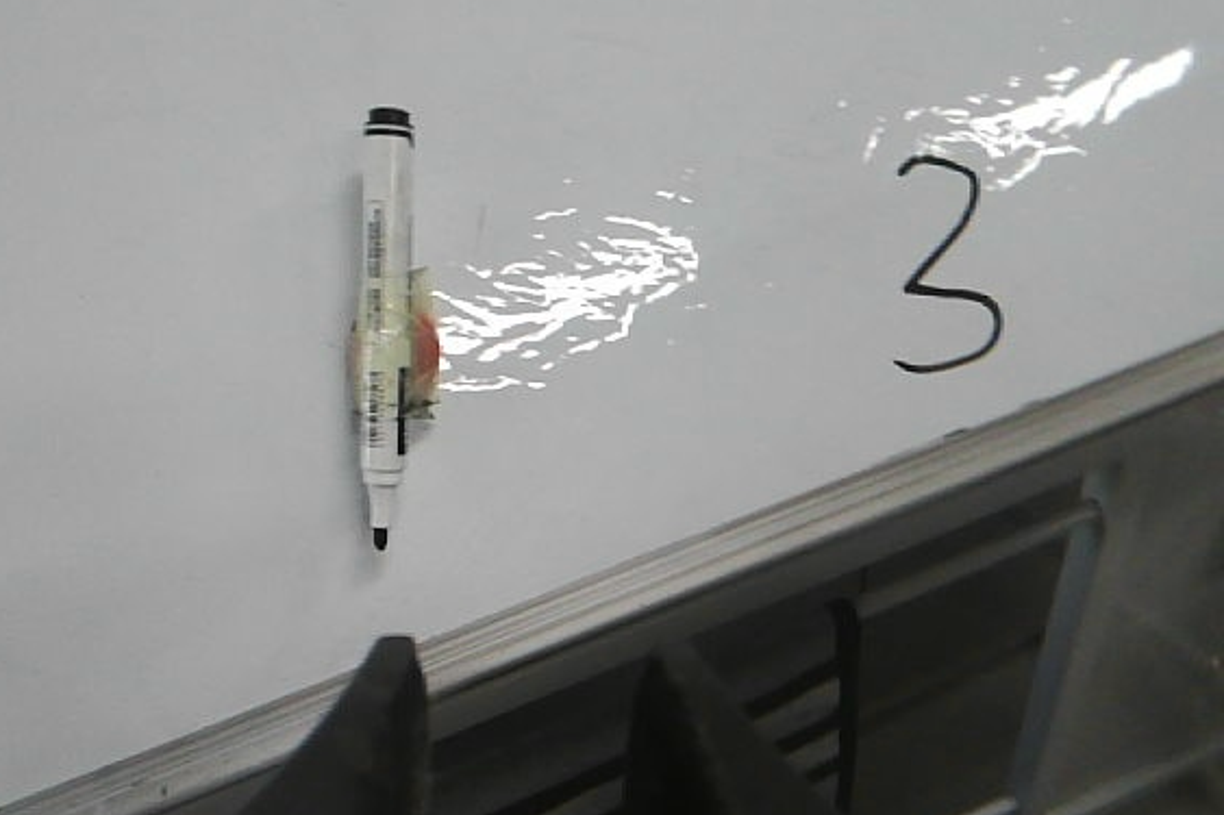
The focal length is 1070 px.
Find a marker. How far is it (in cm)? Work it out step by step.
Pixel: (385, 261)
Edge pixels: (376, 546), (392, 109)
Size in pixels = sqrt((392 - 376)^2 + (546 - 109)^2) = 437 px
Actual size ≈ 13.5 cm
Distance = focal length * actual size / size in pixels = 1070 * 13.5 / 437 = 33.1 cm
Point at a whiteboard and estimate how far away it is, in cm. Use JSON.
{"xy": [101, 537], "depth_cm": 33.6}
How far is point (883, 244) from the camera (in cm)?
39.0
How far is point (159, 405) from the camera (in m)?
0.34
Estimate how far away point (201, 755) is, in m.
0.34
